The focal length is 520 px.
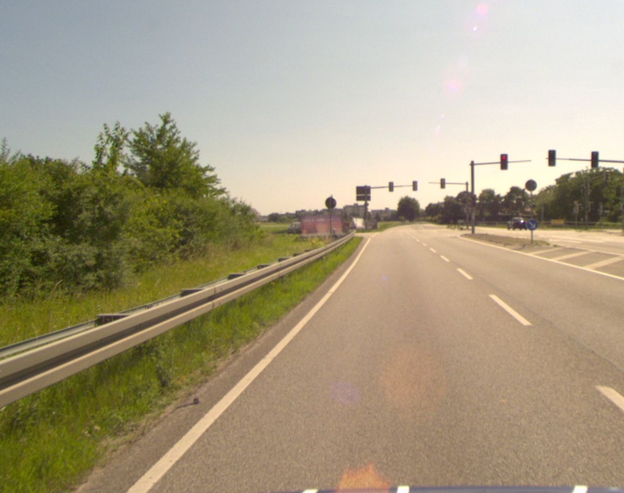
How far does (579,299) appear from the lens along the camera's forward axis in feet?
31.0

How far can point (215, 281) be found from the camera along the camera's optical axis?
1602cm

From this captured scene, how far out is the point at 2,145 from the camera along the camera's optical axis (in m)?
12.8

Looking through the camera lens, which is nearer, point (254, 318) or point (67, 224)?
point (254, 318)

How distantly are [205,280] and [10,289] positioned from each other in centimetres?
466

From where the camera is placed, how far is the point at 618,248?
20.8 meters

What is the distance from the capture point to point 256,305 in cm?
955

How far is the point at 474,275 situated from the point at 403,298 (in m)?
4.45

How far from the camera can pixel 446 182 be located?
67.8 m

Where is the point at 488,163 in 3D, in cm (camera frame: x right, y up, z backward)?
(1562, 721, -4317)

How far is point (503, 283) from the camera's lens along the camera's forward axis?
1233 cm

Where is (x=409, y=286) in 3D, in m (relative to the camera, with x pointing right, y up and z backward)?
(2.60, -1.01, -13.03)

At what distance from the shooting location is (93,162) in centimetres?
1773

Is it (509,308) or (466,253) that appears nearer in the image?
(509,308)

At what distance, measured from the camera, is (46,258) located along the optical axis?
11.9 meters

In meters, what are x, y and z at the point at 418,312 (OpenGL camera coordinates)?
(1.99, -1.18, -9.25)

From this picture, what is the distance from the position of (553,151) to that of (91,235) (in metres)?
37.7

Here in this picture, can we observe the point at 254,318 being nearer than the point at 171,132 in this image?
Yes

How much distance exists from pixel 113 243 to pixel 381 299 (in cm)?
639

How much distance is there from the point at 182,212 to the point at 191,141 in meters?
7.49

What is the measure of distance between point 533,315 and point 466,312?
45.2 inches

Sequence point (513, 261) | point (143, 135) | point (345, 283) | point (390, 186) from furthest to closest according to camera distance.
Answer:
1. point (390, 186)
2. point (143, 135)
3. point (513, 261)
4. point (345, 283)

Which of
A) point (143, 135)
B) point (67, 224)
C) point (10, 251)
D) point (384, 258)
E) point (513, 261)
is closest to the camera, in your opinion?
point (10, 251)
